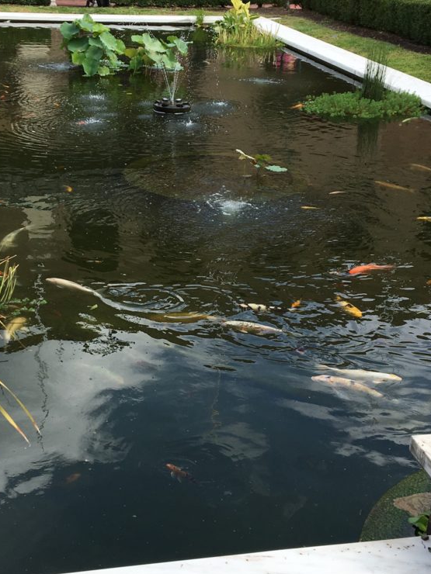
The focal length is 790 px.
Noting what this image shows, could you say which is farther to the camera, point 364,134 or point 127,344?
point 364,134

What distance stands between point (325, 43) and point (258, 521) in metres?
13.5

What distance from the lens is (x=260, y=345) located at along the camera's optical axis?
3876 millimetres

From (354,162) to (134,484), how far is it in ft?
15.7

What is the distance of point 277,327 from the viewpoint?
4.05 m

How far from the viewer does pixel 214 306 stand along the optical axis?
4.24m

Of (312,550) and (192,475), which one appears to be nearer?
(312,550)

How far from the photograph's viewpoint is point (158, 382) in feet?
11.6

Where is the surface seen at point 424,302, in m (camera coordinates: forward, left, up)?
(4.44, -1.16, -0.08)

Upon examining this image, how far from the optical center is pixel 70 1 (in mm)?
22836

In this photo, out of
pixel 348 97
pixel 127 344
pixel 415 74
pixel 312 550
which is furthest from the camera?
pixel 415 74

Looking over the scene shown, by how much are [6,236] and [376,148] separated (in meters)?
3.92

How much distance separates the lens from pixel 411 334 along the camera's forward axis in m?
4.06

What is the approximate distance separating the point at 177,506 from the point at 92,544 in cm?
35

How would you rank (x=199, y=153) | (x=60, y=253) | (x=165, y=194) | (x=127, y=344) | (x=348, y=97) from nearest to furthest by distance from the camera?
(x=127, y=344), (x=60, y=253), (x=165, y=194), (x=199, y=153), (x=348, y=97)

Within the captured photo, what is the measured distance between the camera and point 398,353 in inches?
152

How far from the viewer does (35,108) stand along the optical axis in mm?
8729

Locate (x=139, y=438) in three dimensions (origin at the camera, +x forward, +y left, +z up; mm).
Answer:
(3160, 304, -606)

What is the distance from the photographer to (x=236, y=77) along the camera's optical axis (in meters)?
11.3

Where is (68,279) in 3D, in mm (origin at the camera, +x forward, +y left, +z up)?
(4509, 839, 42)

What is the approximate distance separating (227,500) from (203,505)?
92 mm

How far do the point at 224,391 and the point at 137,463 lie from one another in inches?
23.9

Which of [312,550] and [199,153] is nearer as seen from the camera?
[312,550]
